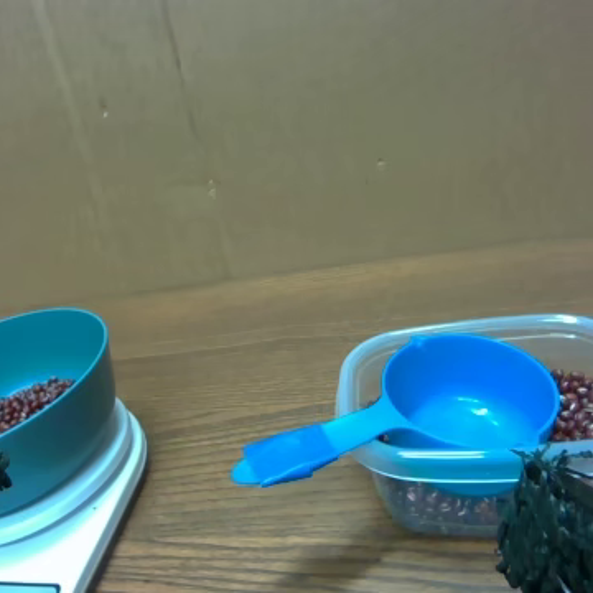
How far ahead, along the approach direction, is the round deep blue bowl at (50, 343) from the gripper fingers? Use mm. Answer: 293
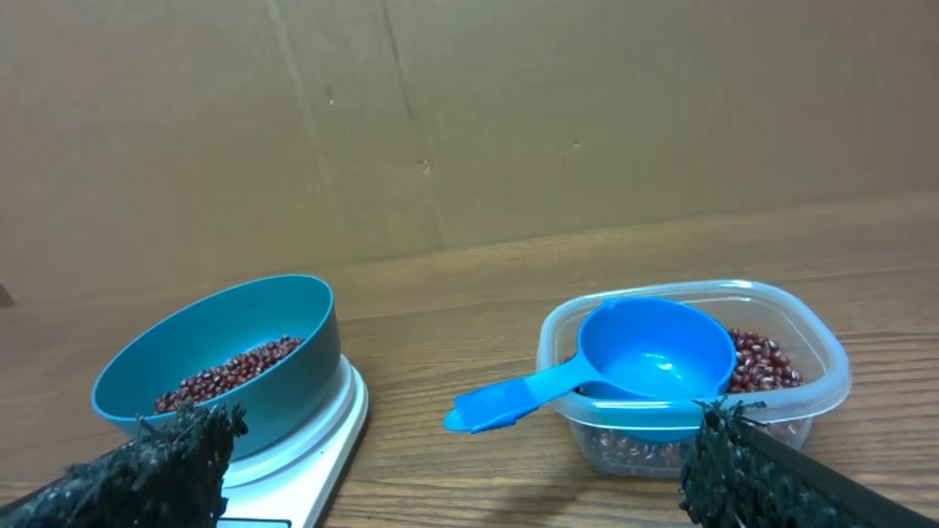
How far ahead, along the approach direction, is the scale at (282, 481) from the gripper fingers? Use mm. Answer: 151
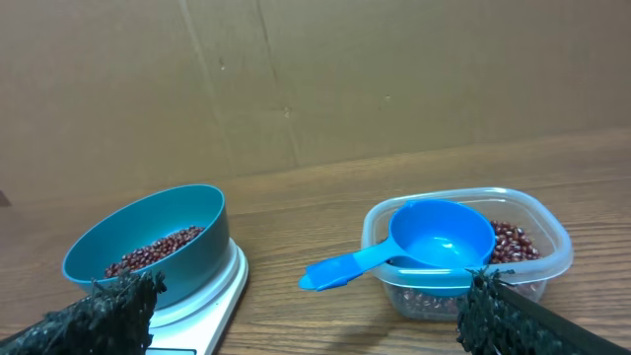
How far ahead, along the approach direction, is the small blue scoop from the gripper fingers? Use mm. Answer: 192
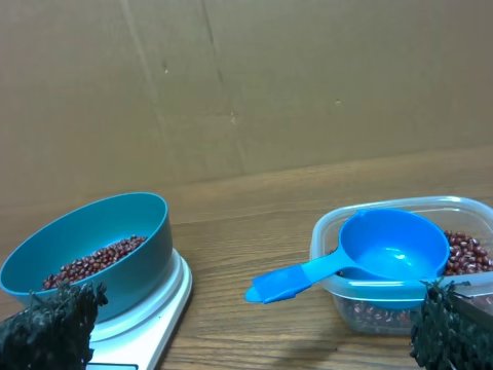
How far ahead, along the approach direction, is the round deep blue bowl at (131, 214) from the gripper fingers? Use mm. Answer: 293
